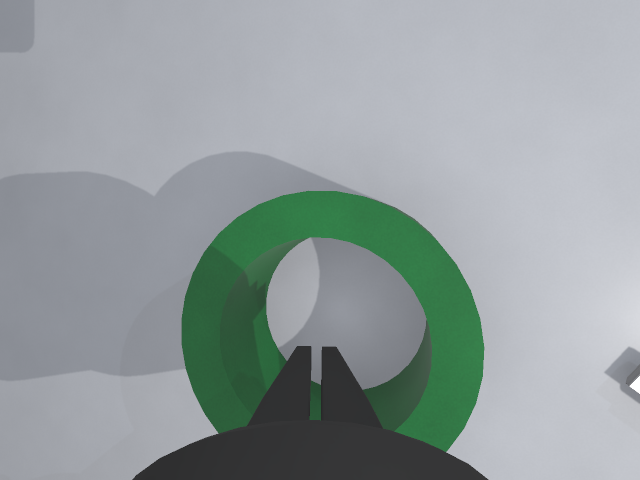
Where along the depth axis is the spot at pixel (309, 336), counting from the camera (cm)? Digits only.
18.8

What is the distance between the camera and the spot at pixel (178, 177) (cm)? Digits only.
19.8

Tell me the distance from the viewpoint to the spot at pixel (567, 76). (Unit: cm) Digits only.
15.6

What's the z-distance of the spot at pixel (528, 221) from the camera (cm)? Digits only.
16.3

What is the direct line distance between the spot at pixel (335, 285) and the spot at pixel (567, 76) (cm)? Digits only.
12.8

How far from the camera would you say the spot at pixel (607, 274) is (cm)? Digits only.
15.7

